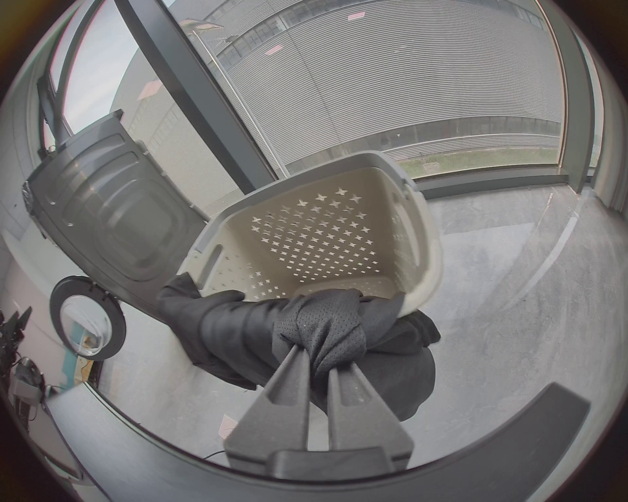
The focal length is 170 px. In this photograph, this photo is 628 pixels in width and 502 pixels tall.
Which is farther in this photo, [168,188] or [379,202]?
[168,188]

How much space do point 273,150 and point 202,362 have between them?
72.3cm

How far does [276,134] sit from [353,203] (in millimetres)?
505

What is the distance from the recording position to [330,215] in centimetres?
33.7

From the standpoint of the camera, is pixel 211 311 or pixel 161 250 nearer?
pixel 211 311

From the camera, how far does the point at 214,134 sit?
438 mm

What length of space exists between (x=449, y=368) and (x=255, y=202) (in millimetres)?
563

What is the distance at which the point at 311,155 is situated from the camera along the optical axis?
2.064 ft

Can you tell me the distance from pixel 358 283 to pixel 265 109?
68.3cm

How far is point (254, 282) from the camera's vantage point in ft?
1.419

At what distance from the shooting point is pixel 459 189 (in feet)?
1.711

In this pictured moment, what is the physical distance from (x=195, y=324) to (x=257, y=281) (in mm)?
272

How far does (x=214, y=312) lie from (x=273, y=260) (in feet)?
0.989

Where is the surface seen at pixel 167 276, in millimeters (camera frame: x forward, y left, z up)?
(423, 459, -79)

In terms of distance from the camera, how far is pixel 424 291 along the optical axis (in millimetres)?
95

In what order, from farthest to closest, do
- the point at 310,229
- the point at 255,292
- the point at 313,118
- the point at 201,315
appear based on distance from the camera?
the point at 313,118, the point at 255,292, the point at 310,229, the point at 201,315

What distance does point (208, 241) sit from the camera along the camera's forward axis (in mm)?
339

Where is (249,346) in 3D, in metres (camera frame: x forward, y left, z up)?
(0.147, 0.064, -0.094)

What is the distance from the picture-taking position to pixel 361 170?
0.251m

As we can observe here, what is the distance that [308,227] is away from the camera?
373 mm

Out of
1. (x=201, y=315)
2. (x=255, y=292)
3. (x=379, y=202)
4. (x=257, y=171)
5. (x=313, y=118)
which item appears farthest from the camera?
(x=257, y=171)

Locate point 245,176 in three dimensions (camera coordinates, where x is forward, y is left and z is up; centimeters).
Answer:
(56.5, 25.3, 26.8)

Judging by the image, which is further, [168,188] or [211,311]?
[168,188]
